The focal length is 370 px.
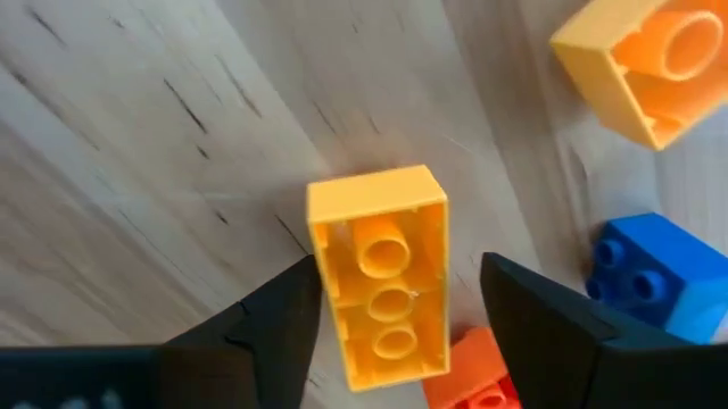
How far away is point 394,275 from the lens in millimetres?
93

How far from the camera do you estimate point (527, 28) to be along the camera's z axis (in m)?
0.093

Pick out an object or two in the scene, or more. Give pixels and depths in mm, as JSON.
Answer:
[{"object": "worktop", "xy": [138, 170], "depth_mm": 95}, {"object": "upturned yellow block", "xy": [381, 273], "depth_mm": 91}]

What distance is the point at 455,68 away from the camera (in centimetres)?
9.5

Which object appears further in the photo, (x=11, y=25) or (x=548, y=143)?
(x=548, y=143)

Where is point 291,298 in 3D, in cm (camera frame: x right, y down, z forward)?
(-1.6, 1.9, 7.7)

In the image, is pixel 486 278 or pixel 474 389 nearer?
pixel 486 278

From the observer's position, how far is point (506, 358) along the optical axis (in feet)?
0.297

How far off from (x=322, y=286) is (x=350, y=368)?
2.8 cm

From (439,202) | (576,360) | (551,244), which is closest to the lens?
(576,360)

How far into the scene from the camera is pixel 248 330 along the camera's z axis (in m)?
0.063

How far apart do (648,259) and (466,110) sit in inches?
2.84

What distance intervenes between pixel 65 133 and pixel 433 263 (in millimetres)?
97

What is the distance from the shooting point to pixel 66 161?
9.1 cm

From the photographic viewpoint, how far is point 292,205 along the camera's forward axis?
107mm

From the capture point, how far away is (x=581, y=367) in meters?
0.063

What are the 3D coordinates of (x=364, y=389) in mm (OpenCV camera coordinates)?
(-1, 56, 113)

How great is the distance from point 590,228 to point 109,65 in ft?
0.492
